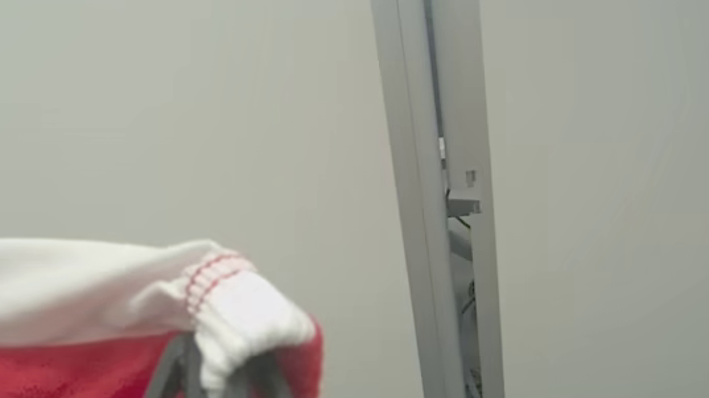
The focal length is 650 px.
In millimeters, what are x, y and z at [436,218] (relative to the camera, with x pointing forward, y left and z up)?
(552, -63, -17)

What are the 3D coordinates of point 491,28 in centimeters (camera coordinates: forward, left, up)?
(51.1, -9.2, 11.8)

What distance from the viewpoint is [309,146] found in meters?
0.55

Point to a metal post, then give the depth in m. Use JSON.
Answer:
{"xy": [435, 162], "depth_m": 0.542}

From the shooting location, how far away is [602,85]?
0.51 metres

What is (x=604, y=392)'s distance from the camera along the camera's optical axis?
0.56m

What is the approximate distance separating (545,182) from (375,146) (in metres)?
0.13

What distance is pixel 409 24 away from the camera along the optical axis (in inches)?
20.41

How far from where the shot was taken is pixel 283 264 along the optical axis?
58.5cm

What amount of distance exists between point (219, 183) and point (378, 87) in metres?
0.16

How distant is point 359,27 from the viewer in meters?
0.52

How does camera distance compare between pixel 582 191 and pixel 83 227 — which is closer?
pixel 582 191

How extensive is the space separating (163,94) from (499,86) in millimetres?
273

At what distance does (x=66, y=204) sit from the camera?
622mm

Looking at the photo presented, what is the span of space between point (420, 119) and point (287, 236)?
148 millimetres

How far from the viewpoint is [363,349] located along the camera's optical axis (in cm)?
59.0

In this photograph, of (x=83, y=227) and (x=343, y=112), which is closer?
(x=343, y=112)

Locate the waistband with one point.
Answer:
(236, 306)
